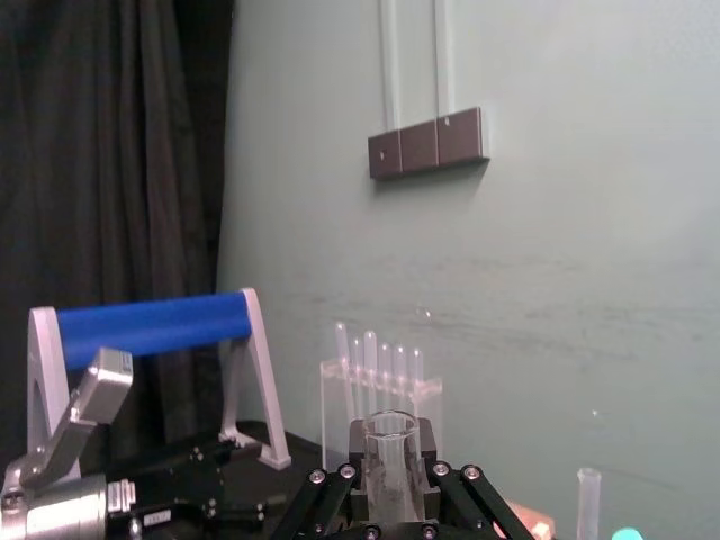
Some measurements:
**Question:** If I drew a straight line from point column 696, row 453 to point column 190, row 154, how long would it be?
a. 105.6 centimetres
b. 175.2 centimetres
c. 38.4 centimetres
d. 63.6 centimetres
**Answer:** a. 105.6 centimetres

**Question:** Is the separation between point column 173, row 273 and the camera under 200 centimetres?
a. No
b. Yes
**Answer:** b. Yes

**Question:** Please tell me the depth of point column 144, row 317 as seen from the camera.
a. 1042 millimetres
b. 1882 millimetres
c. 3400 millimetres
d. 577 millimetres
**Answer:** d. 577 millimetres

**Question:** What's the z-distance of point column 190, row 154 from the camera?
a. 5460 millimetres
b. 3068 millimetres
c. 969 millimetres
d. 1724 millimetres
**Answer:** c. 969 millimetres

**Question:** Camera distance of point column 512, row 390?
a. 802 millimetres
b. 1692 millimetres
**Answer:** a. 802 millimetres

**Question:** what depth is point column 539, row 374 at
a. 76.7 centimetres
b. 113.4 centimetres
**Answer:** a. 76.7 centimetres

